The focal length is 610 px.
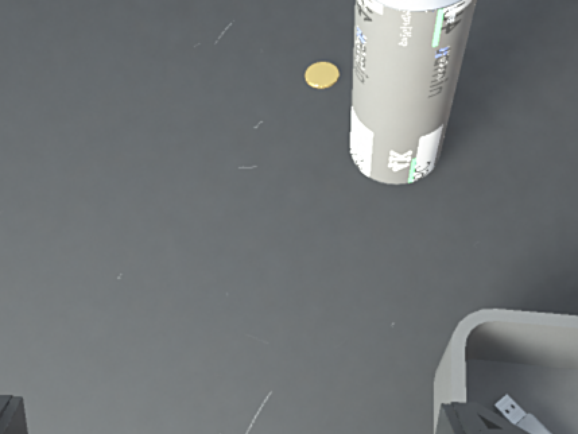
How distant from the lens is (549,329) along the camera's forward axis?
10.44 inches

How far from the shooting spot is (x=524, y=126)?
1.260 feet

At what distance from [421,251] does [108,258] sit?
0.180 meters

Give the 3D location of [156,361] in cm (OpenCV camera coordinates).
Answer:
(-7.0, 7.7, 31.9)

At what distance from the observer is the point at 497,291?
0.328 metres

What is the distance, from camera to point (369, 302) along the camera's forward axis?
1.080 feet

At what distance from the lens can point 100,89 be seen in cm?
42.7

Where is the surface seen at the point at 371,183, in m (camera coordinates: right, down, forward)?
(0.049, -0.020, 0.369)

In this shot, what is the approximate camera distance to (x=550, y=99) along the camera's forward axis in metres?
0.394

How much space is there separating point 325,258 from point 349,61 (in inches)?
6.03

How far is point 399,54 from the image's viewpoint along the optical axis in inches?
10.95

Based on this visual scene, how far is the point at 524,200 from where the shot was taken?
356 millimetres
